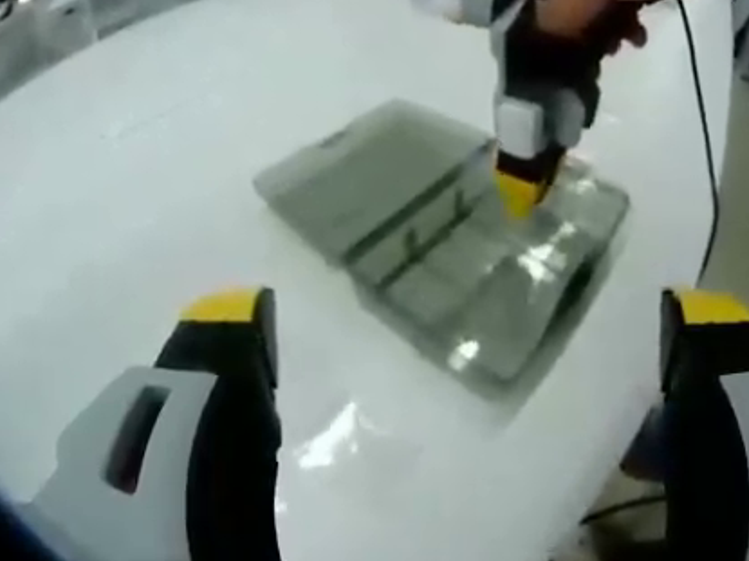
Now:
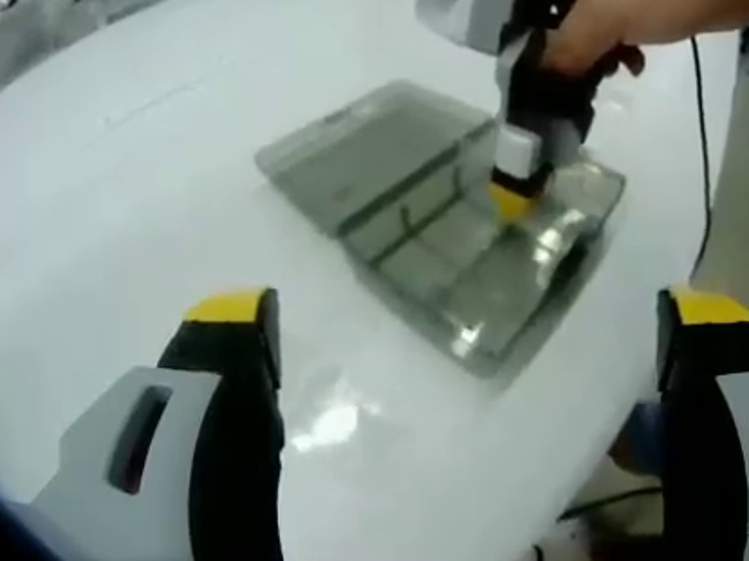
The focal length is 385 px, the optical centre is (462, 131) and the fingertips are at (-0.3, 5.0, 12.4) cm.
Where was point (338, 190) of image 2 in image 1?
[339, 215]
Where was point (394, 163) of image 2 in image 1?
[395, 186]
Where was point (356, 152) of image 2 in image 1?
[356, 175]
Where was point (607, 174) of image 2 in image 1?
[610, 189]
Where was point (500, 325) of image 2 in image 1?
[509, 349]
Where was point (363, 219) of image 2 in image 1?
[367, 246]
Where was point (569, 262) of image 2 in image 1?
[575, 284]
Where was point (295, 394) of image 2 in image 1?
[308, 420]
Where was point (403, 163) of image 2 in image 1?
[404, 187]
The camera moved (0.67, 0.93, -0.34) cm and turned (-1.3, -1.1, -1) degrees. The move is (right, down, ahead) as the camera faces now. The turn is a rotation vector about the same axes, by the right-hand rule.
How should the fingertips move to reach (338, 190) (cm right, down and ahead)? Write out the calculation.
Match in image 1: (339, 215)
Lens distortion: too large to triangulate
Depth ≈ 26.1 cm
Right of the camera ≈ -8.8 cm
Down from the camera ≈ 4.2 cm
Offset = (right, down, depth) - fingertips = (-8.8, 4.2, 26.1) - (-0.3, 5.0, 12.4) = (-8.5, -0.8, 13.7) cm
Would closing now pinch that exact spot? no
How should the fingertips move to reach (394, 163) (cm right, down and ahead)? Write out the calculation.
Match in image 1: (395, 186)
Lens distortion: small
Without the rotation = (395, 186) rotated by (1.3, 1.1, 1) degrees = (402, 176)
Disparity in y = 176 - 163 = 13 px
Pixels from centre = 176 - 131 = 45 px
Depth = (focal length * move down - pixels from centre * move ahead) / disparity = (385 * 0.93 - 45 * (-0.34)) / 13 = (358.05 - (-15.3)) / 13 = 373.35 / 13 = 28.7 cm
Right of the camera = (x - centre x) * depth / focal length = (394 - 462) * 28.7 / 385 = -5.1 cm
Down from the camera = (y - centre y) * depth / focal length = (163 - 131) * 28.7 / 385 = 2.4 cm
Offset = (right, down, depth) - fingertips = (-5.1, 2.4, 28.7) - (-0.3, 5.0, 12.4) = (-4.8, -2.6, 16.3) cm
Would closing now pinch that exact spot? no
